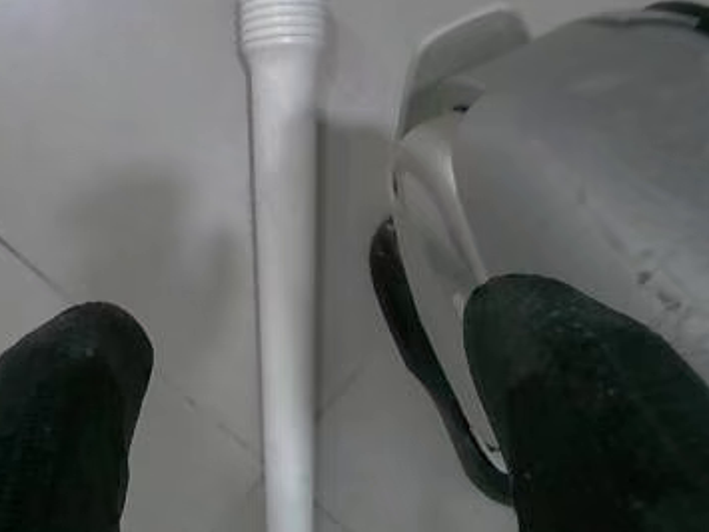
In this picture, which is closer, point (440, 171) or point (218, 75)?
point (440, 171)

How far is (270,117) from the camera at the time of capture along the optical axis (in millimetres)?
476

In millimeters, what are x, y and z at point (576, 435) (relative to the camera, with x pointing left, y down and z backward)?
(-19, 15, -75)

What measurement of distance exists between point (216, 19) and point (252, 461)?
0.28m

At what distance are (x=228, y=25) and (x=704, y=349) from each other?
0.42 meters

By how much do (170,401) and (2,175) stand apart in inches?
7.08

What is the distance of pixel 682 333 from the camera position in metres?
0.12

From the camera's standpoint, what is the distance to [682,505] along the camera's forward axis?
66mm

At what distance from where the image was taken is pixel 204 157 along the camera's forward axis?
50.1 centimetres

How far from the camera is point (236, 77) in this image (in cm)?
49.4

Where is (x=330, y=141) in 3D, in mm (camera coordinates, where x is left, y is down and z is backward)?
(16, -77, -506)

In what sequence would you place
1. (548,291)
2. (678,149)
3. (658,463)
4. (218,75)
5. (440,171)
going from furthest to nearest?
(218,75)
(440,171)
(678,149)
(548,291)
(658,463)

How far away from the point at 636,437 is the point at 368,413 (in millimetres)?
471

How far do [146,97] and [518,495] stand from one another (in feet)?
1.48

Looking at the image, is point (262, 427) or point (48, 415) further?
point (262, 427)

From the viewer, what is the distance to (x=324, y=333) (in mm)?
527

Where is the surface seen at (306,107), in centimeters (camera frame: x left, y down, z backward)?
(2.9, -9.4, -48.0)

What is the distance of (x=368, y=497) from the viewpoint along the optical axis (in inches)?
21.14

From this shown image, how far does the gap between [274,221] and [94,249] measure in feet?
0.39

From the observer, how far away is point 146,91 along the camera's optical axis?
492 millimetres

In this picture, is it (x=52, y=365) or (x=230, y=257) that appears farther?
(x=230, y=257)

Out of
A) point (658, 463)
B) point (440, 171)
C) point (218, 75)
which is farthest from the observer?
point (218, 75)

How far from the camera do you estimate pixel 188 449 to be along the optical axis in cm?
52.1
